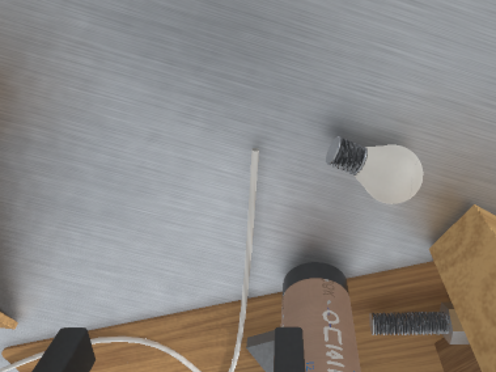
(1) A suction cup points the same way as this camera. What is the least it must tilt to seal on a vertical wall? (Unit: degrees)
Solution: 56
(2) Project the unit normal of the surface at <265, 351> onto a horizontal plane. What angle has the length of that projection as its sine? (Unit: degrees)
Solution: 0
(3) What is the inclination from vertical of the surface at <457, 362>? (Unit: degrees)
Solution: 0
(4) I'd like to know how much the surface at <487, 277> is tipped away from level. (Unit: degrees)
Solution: 90
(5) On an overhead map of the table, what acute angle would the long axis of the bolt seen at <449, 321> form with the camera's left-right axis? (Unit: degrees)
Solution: 7
